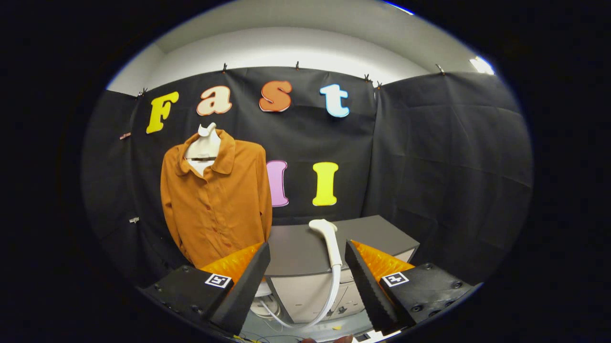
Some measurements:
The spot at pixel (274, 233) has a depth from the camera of 574 mm.
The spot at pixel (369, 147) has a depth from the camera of 1047 mm.
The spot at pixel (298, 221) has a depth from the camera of 1001 mm.
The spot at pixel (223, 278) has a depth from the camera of 63 mm.
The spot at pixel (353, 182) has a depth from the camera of 1062 mm.
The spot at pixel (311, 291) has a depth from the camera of 359 mm.
